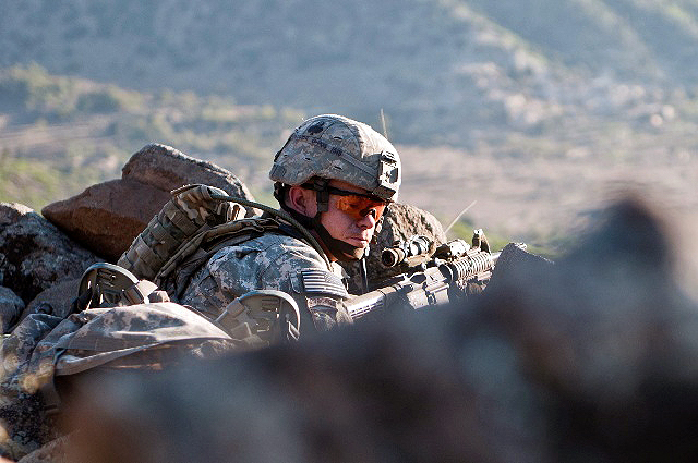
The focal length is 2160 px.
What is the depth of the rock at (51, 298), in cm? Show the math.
Opposite edges: (21, 317), (78, 288)
Actual size ≈ 33.9 cm
Apparent size = √((78 - 21)² + (317 - 288)²) = 64 px
Distance = focal length · actual size / apparent size = 2160 · 33.9 / 64 = 1144.1 cm
